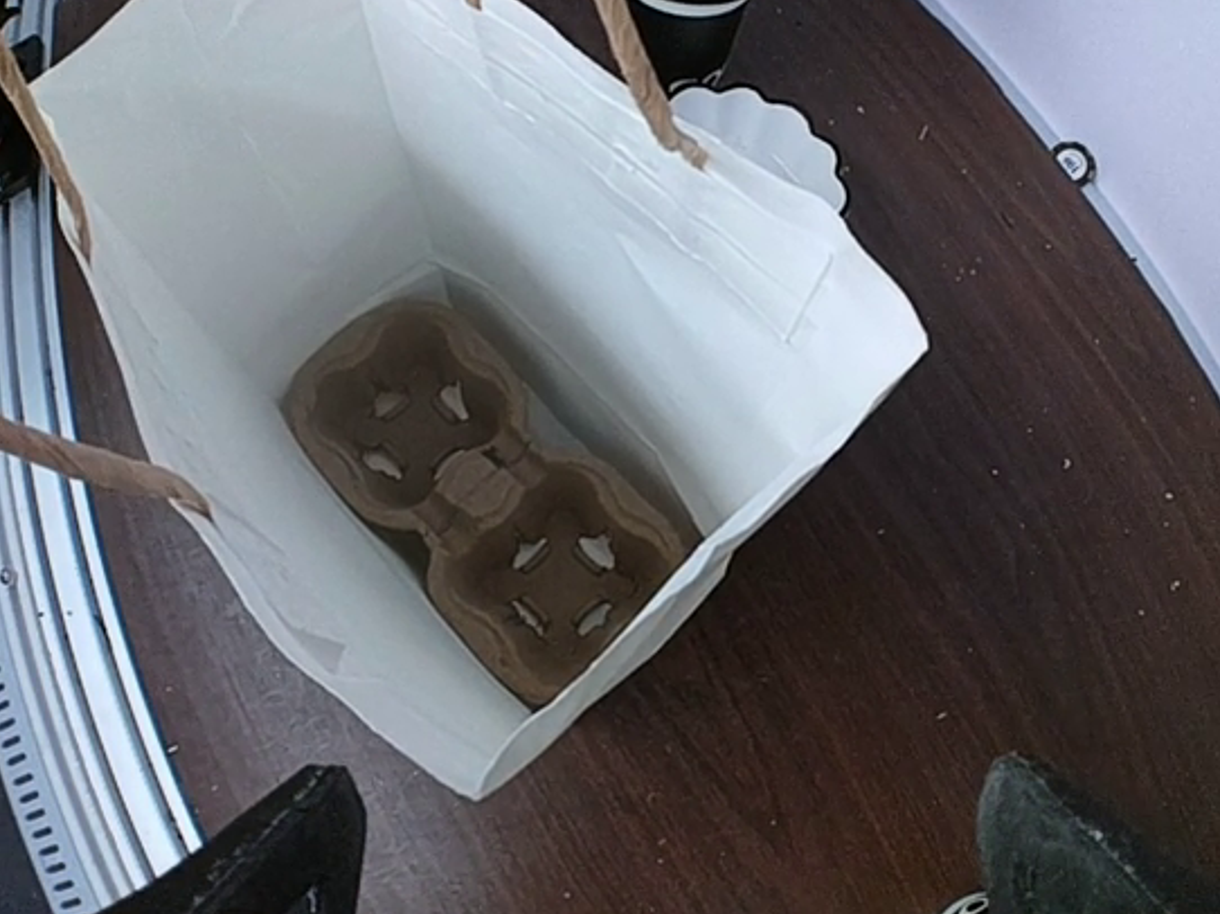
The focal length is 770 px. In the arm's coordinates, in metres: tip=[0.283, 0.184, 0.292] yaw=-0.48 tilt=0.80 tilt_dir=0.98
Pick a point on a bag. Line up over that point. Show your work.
Bag: at (305, 140)
Where the gripper would land: (609, 733)
Offset right in the picture ≈ -0.117 m
Offset up in the picture ≈ 0.198 m
Picture right, in the arm's axes = (cos(yaw), sin(yaw)) = (cos(-0.48), sin(-0.48)) = (0.887, -0.462)
Picture up, in the arm's axes = (-sin(yaw), cos(yaw)) = (0.462, 0.887)
Move = offset right × picture right + offset up × picture up = -0.117 × (0.887, -0.462) + 0.198 × (0.462, 0.887) = (-0.012, 0.230) m
Target = tip + move = (0.283, 0.184) + (-0.012, 0.230) = (0.271, 0.414) m
Length of the move = √((-0.012)² + 0.230²) = 0.230 m
Lined up already (within 0.02 m)? 0.230 ≥ 0.02, so no
